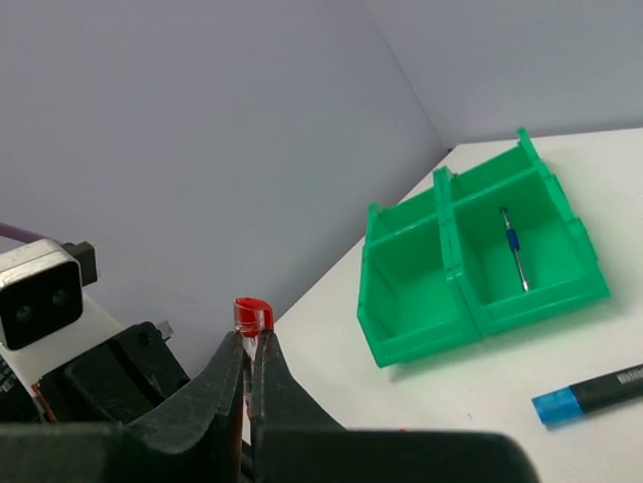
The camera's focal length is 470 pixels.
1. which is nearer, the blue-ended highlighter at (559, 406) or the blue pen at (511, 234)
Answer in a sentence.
From the camera's viewpoint, the closer of the blue-ended highlighter at (559, 406) and the blue pen at (511, 234) is the blue-ended highlighter.
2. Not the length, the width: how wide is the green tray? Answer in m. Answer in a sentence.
Side to side, the width of the green tray is about 0.238 m.
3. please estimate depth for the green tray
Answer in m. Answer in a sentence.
In camera coordinates, the green tray has a depth of 0.553 m.
